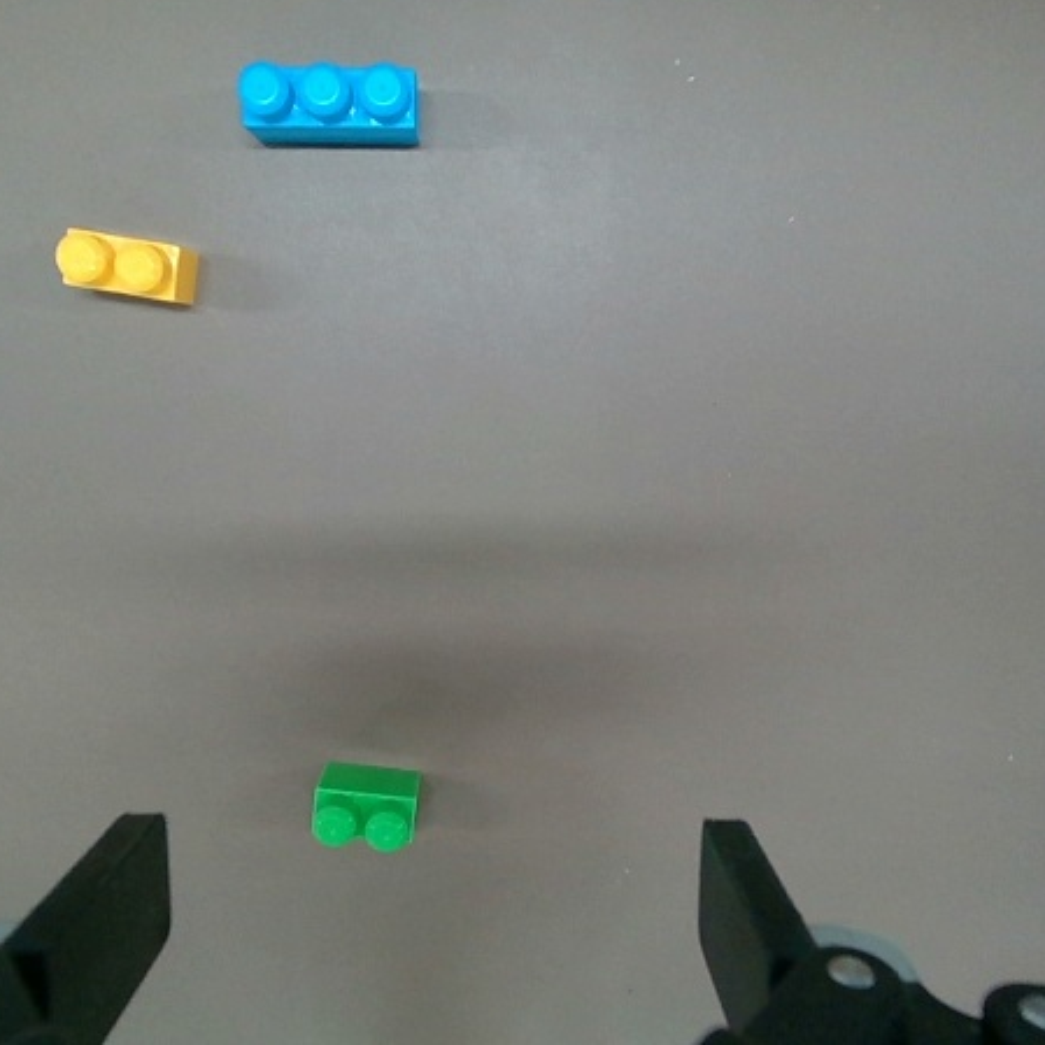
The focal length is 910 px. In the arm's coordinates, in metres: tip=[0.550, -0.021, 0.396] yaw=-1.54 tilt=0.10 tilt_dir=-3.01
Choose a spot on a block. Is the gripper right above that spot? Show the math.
Block: at (326, 103)
Where the gripper would land: (472, 476)
Error right in the image ≈ -0.071 m
Error up in the image ≈ 0.208 m
Image right, in the arm's axes = (cos(yaw), sin(yaw)) = (cos(-1.54), sin(-1.54)) = (0.031, -1.000)
Image up, in the arm's axes = (-sin(yaw), cos(yaw)) = (1.000, 0.031)
Move = error right × image right + error up × image up = -0.071 × (0.031, -1.000) + 0.208 × (1.000, 0.031) = (0.206, 0.077) m
Target = tip + move = (0.550, -0.021) + (0.206, 0.077) = (0.756, 0.056) m
Length of the move = √(0.206² + 0.077²) = 0.220 m
Lined up (within 0.02 m)? 0.220 ≥ 0.02, so no
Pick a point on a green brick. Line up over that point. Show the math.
Green brick: at (366, 801)
Where the gripper would land: (472, 476)
Error right in the image ≈ -0.069 m
Error up in the image ≈ -0.197 m
Image right, in the arm's axes = (cos(yaw), sin(yaw)) = (cos(-1.54), sin(-1.54)) = (0.031, -1.000)
Image up, in the arm's axes = (-sin(yaw), cos(yaw)) = (1.000, 0.031)
Move = error right × image right + error up × image up = -0.069 × (0.031, -1.000) + (-0.197) × (1.000, 0.031) = (-0.199, 0.063) m
Target = tip + move = (0.550, -0.021) + (-0.199, 0.063) = (0.351, 0.042) m
Length of the move = √((-0.199)² + 0.063²) = 0.209 m
Already lined up (within 0.02 m)? 0.209 ≥ 0.02, so no
